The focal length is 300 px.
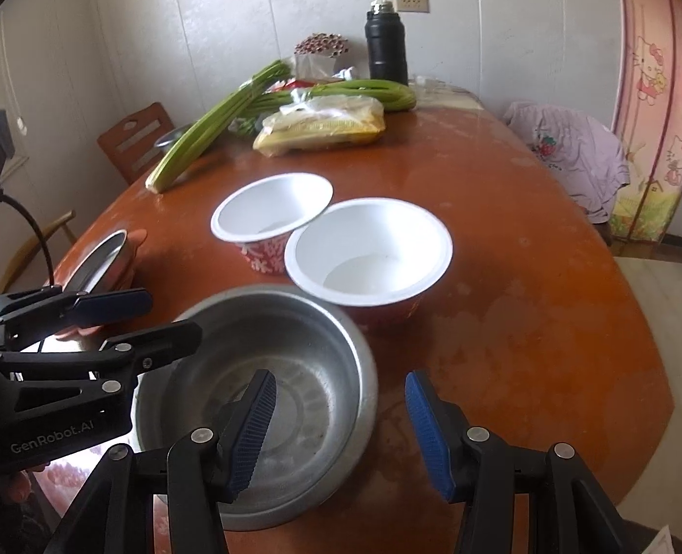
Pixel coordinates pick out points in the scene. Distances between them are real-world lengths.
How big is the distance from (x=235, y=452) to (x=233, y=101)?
61.9cm

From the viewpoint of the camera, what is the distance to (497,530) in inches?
1.51

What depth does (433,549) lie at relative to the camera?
10.1cm

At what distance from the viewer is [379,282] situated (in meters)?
0.23

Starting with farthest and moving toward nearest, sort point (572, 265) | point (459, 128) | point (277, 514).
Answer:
point (459, 128) > point (572, 265) > point (277, 514)

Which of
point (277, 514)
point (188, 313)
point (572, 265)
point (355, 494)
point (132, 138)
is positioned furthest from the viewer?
point (132, 138)

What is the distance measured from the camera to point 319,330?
6.85 inches

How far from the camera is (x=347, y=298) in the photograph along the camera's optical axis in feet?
0.53

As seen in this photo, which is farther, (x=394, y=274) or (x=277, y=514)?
(x=394, y=274)

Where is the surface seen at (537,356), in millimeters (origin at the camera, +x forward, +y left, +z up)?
(172, -137, -53)

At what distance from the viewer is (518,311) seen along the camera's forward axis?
7.92 inches

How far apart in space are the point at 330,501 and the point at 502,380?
12.9 cm

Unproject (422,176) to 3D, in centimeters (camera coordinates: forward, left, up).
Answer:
(36.6, -10.5, 13.2)

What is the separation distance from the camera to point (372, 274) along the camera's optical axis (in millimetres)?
237

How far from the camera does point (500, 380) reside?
166 millimetres

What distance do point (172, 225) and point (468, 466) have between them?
42.0cm

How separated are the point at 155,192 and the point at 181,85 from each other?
3.207 feet

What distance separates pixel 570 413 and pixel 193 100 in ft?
5.01

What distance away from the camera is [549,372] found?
162 millimetres

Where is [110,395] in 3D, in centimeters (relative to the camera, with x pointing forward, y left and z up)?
(6.8, 7.3, -3.5)

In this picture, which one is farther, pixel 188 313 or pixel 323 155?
pixel 323 155

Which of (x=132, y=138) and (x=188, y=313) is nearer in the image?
(x=188, y=313)
